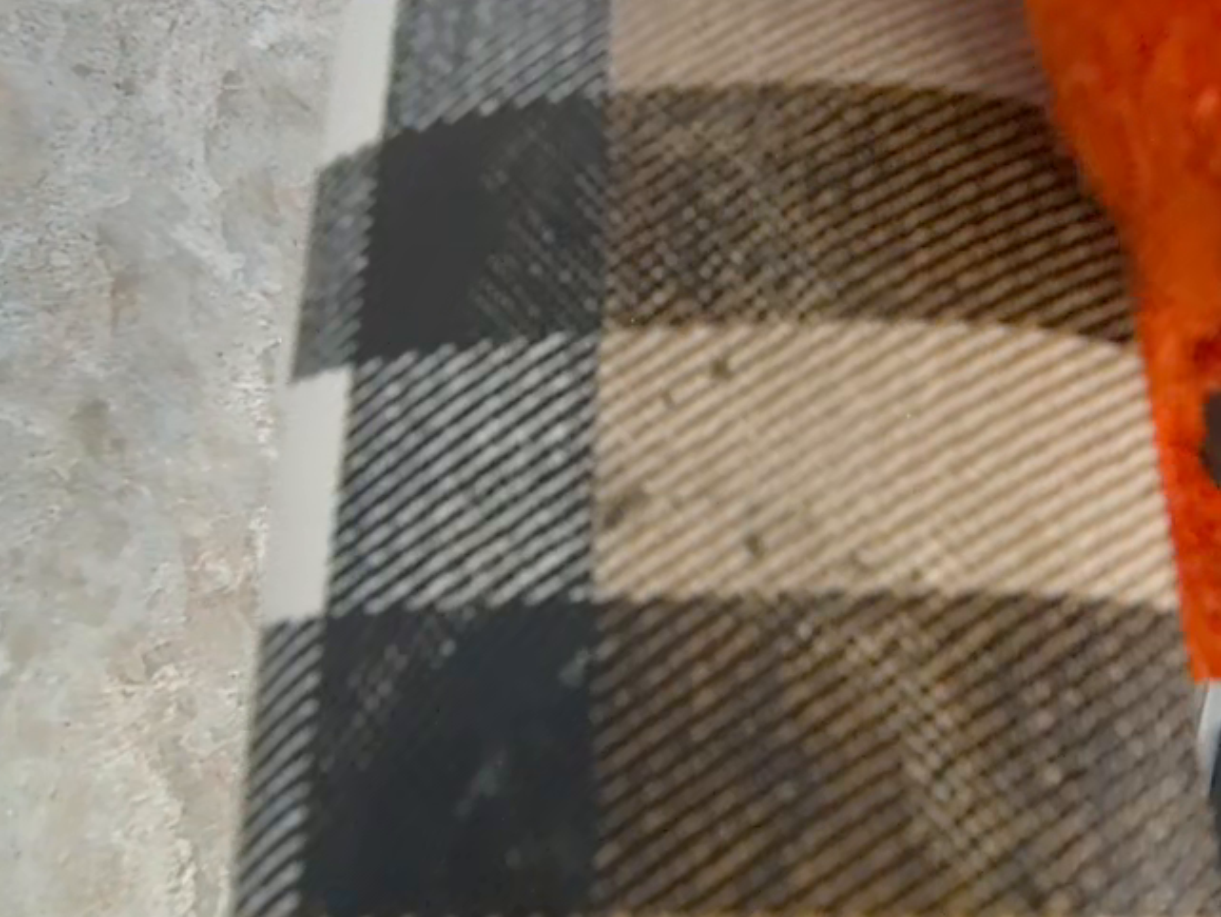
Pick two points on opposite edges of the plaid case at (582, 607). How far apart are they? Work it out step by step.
Actual size ≈ 5.3 cm
Edges: (263, 607), (1172, 607)
Size in the image = 1172 - 263 = 909 px
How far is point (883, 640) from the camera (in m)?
0.068
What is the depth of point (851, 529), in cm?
7.0
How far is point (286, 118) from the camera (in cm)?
43.5
